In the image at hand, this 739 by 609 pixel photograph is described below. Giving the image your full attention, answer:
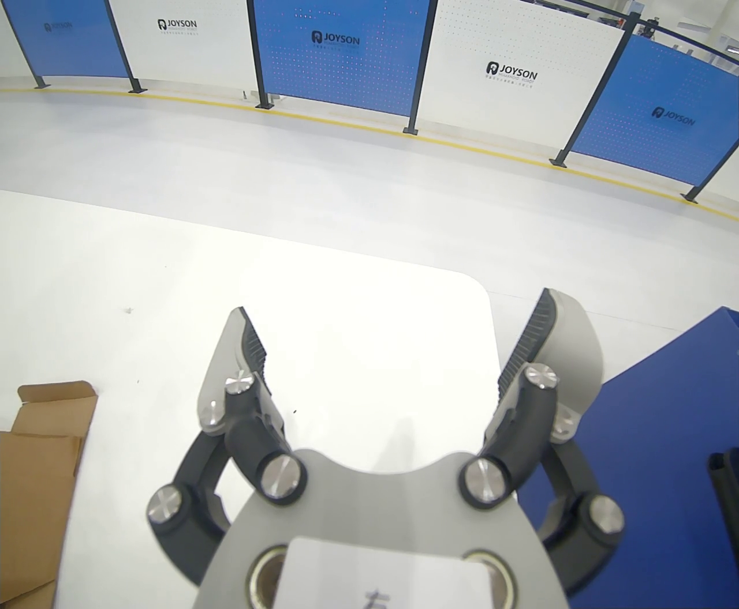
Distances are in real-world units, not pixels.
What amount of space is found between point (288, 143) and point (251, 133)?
37.7 centimetres

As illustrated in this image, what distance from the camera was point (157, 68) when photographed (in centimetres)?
249.8

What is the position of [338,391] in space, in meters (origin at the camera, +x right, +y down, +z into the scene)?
(-0.042, 0.116, 0.304)

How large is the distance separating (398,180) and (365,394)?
201.3cm

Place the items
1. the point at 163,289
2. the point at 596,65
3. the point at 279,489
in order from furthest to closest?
the point at 596,65 → the point at 163,289 → the point at 279,489

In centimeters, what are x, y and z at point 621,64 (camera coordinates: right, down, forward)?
(191.4, -174.1, 198.1)

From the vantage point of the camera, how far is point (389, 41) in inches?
86.87

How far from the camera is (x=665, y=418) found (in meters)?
0.276

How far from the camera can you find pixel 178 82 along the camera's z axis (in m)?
2.608

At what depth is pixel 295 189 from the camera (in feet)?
6.041

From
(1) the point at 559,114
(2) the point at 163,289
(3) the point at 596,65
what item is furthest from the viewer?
(1) the point at 559,114

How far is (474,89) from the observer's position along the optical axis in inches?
93.76

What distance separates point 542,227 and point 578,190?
890 millimetres

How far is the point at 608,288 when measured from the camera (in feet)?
5.116

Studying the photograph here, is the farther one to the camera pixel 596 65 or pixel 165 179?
pixel 596 65

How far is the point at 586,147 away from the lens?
248.8 centimetres

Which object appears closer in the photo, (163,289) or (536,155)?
(163,289)

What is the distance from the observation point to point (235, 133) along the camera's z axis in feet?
7.544

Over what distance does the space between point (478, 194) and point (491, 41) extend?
49.35 inches

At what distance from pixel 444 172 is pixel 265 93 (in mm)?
1984

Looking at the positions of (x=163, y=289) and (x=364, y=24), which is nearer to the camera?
(x=163, y=289)

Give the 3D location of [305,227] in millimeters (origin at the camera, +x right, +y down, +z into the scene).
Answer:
(-412, -347, 1594)

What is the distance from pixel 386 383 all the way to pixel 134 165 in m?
2.479
